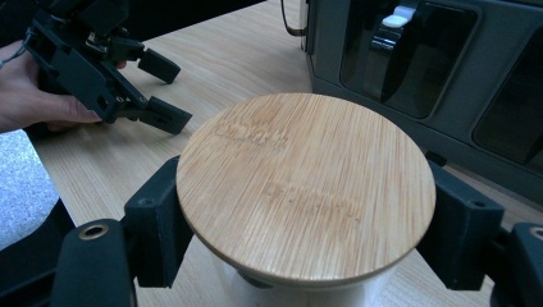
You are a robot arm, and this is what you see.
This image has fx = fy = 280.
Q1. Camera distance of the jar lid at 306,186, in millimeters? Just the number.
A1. 69

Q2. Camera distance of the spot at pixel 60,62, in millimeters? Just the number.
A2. 176

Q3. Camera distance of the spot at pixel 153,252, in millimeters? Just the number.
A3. 68

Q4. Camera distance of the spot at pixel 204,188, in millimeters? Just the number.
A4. 69

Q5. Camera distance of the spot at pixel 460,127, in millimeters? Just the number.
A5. 155

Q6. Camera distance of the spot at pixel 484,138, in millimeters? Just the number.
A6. 149

